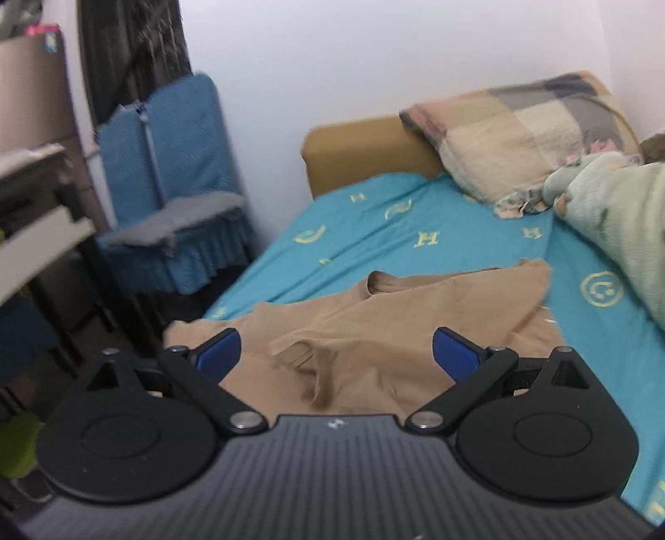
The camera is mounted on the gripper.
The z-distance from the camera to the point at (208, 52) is 90 cm.
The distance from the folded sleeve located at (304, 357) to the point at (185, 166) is 108 cm.
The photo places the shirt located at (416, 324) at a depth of 31 cm.
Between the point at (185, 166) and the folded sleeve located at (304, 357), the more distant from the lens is the point at (185, 166).
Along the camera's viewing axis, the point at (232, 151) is 109 cm out.
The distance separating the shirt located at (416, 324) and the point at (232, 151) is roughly 104 cm.
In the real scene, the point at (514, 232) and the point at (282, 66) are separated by 88 cm, point to point.
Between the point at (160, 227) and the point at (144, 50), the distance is 101 cm.
